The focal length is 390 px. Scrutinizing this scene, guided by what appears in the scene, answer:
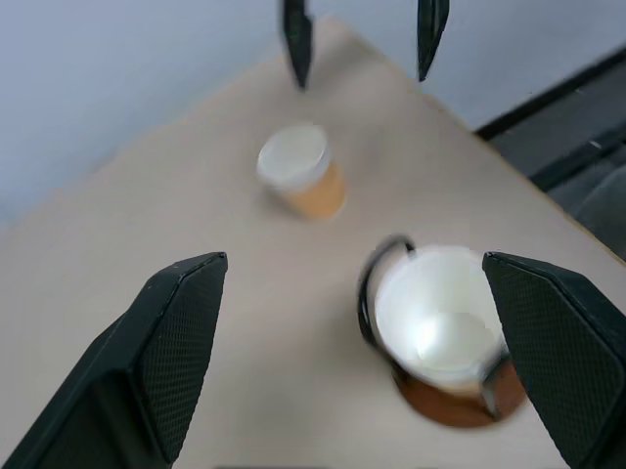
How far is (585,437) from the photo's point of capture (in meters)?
0.07

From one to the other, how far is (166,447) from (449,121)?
1.381 ft

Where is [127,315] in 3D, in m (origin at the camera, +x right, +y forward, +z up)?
(-0.032, 0.066, -0.014)

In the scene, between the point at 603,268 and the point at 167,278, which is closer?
the point at 167,278

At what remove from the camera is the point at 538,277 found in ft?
0.26

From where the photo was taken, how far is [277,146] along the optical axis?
37.7cm

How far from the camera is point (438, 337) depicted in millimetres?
294

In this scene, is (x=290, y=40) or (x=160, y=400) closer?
(x=160, y=400)

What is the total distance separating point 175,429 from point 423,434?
0.815ft

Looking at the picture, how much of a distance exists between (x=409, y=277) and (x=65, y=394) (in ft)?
0.71

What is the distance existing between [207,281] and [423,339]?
0.787 feet

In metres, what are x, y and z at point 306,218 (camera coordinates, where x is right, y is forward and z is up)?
(-0.007, 0.415, 0.019)

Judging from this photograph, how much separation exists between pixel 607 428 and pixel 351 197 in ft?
1.16

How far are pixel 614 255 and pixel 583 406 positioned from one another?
11.26 inches

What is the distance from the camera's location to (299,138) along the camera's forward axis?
0.37 m

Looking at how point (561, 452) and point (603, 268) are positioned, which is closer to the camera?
point (561, 452)

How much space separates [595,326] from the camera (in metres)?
0.06

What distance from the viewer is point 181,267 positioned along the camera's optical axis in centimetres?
8.3

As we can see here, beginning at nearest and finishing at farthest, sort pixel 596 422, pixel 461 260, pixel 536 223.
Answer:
pixel 596 422, pixel 461 260, pixel 536 223

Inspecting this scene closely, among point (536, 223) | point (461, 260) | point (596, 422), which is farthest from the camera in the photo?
point (536, 223)

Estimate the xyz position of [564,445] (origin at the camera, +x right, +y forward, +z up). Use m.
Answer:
(0.047, 0.070, -0.039)

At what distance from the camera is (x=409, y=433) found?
27.4 centimetres

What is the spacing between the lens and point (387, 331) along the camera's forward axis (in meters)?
0.24
